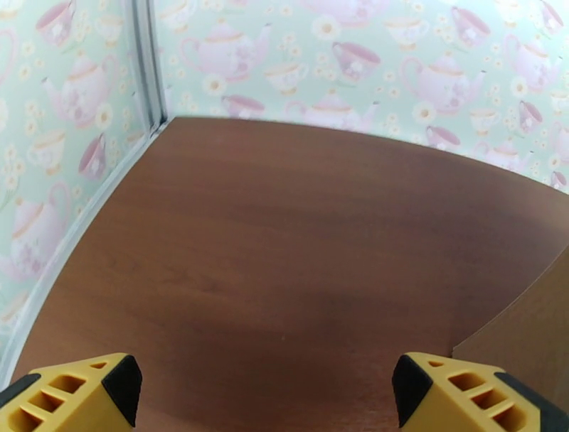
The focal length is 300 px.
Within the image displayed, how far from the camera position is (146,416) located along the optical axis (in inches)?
5.87

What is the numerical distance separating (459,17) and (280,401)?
47.8 centimetres

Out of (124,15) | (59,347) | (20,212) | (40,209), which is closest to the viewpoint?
(59,347)

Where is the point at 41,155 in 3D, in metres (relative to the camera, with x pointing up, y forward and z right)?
(0.075, 0.244, -0.249)

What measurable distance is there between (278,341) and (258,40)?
0.372m

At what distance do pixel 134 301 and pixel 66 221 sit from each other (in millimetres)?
182

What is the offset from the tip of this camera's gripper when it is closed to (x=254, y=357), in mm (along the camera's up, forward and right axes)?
(-40, 94, -13)

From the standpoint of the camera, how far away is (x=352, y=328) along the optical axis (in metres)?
0.198

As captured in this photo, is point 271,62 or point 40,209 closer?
point 40,209

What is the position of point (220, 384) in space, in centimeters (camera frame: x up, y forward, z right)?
(-10.3, 17.0, -3.2)

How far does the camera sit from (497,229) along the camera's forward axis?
10.47 inches

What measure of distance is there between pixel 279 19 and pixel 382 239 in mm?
310

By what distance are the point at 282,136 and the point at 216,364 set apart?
0.284 metres

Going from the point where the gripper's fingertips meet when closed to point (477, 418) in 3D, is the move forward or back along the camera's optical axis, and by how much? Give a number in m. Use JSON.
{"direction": "back", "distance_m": 0.048}

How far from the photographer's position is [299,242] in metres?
0.253

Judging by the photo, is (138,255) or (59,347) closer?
(59,347)

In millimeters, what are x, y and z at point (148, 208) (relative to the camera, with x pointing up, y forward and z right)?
(15, 279, -120)

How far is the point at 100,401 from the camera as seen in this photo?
6.1cm

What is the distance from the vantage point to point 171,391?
0.536 ft

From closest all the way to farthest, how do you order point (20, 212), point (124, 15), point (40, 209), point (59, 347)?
point (59, 347)
point (20, 212)
point (40, 209)
point (124, 15)

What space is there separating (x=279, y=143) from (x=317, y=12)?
0.633 ft

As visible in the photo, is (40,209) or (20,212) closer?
(20,212)

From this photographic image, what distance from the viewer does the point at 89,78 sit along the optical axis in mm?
290

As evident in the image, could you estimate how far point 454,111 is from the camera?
14.28 inches

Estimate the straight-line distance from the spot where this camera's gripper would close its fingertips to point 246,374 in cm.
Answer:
10.0

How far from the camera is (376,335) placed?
194 millimetres

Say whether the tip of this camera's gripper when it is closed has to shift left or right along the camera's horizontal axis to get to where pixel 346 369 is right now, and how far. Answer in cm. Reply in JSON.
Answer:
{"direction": "right", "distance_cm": 4.8}
